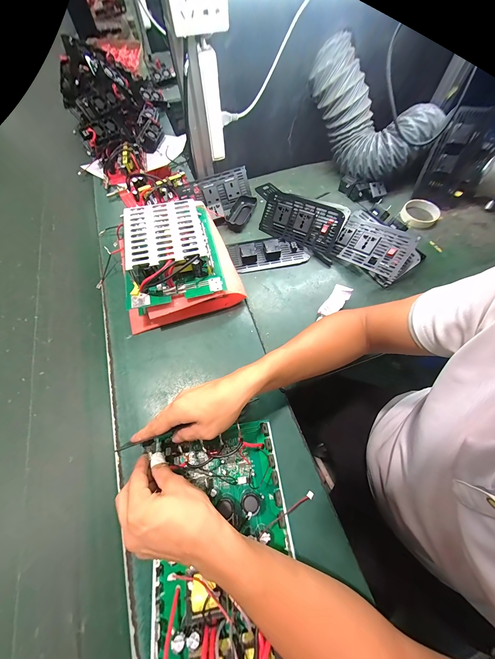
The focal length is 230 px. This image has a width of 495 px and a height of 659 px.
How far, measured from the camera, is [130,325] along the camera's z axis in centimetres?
45.9

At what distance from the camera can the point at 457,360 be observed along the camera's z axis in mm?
233

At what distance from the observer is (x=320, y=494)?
13.25 inches

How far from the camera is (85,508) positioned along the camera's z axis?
0.337m

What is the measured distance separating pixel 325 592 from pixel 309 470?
0.417 ft

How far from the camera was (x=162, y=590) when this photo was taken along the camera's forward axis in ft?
0.932

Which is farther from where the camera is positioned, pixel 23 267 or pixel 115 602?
pixel 23 267

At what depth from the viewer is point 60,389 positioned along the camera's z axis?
415 mm

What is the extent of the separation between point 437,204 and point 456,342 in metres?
0.568

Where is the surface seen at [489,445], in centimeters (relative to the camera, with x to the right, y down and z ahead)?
(21.5, 10.3, 20.4)

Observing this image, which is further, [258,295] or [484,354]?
[258,295]

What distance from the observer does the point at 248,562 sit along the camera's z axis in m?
0.225

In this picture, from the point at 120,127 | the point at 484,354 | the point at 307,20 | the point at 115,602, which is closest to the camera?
the point at 484,354

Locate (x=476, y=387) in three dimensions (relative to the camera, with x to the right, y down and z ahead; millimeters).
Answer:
(219, 55, 220)

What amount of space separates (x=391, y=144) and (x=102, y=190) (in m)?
0.759

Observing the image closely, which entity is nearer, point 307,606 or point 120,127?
point 307,606

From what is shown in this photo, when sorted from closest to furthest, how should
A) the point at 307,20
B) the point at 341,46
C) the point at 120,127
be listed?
1. the point at 307,20
2. the point at 341,46
3. the point at 120,127

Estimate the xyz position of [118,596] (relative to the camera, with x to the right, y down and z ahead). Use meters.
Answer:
(-0.164, 0.340, 0.292)

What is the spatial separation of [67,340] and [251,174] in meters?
0.706

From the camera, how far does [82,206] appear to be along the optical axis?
0.656m

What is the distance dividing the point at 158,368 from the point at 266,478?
0.845 feet

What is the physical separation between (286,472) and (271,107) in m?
0.804

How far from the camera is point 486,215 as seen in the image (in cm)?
58.5
